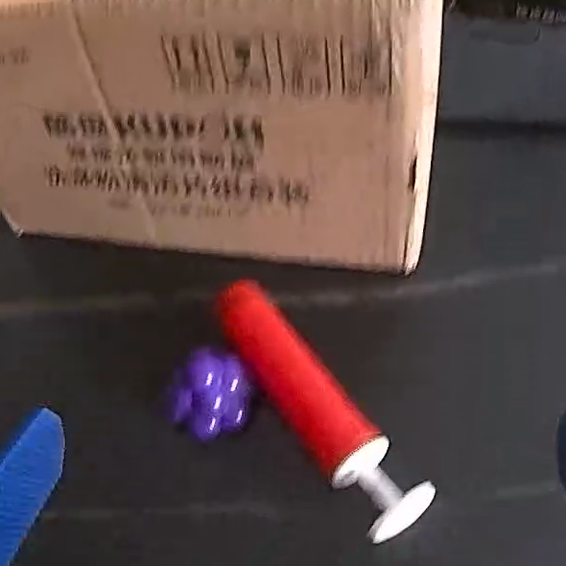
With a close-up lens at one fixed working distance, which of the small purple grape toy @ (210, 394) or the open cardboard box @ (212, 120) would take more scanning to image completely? the open cardboard box
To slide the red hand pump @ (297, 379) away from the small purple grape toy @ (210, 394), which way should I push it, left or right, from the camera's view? right
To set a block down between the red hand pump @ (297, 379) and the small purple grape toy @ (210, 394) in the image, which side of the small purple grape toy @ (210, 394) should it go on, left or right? right
